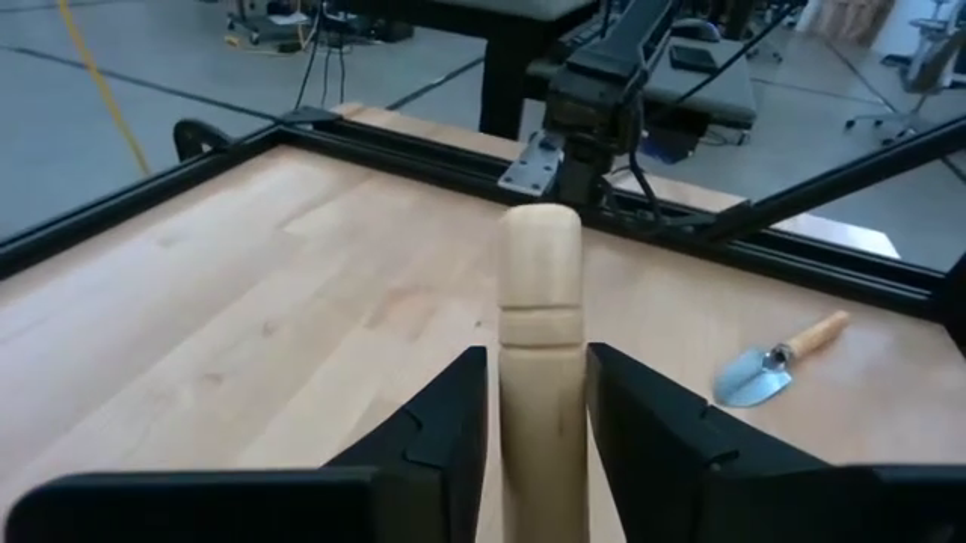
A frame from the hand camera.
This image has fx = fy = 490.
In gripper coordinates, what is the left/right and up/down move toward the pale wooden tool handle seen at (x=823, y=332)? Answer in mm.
right 268 / down 126
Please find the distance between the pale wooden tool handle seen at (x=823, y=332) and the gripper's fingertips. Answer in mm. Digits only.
397
